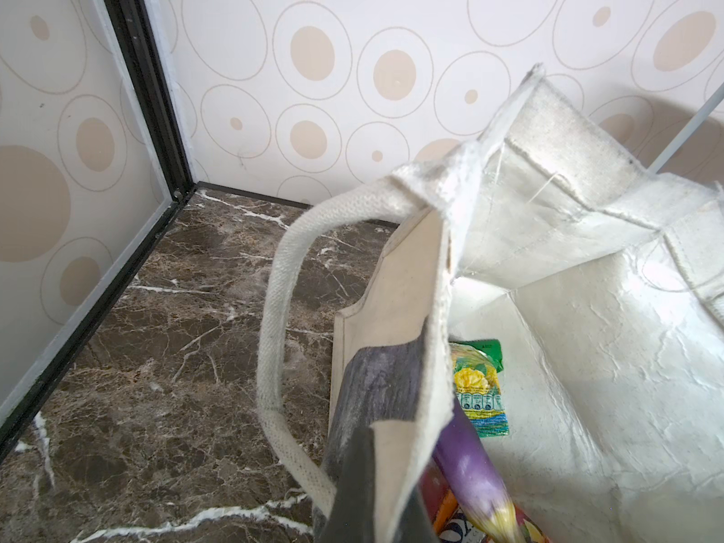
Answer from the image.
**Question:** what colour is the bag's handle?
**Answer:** off-white

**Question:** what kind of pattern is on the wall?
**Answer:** circles inside circles

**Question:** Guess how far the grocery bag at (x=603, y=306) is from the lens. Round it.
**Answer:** I'd say 23 cm.

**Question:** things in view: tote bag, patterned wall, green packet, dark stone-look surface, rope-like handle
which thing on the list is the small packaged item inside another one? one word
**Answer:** packet

